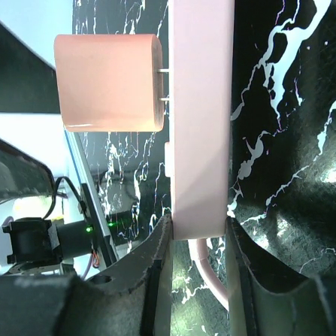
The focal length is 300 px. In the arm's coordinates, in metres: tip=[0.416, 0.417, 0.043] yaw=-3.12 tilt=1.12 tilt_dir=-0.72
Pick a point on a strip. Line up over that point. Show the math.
Strip: at (200, 112)
Where the gripper would land: (249, 210)
Error right in the image ≈ 0.009 m (measured parallel to the ground, though from here the point appears left of the landing spot)
Error up in the image ≈ 0.054 m
Image right, in the arm's axes = (cos(yaw), sin(yaw)) = (cos(-3.12), sin(-3.12)) = (-1.000, -0.022)
Image up, in the arm's axes = (-sin(yaw), cos(yaw)) = (0.022, -1.000)
Move = error right * image right + error up * image up = 0.009 * (-1.000, -0.022) + 0.054 * (0.022, -1.000) = (-0.008, -0.054) m
Target = tip + move = (0.416, 0.417) + (-0.008, -0.054) = (0.408, 0.363) m
Length of the move = sqrt((-0.008)^2 + (-0.054)^2) = 0.055 m
Lined up before moving (within 0.02 m)? 0.055 >= 0.02, so no
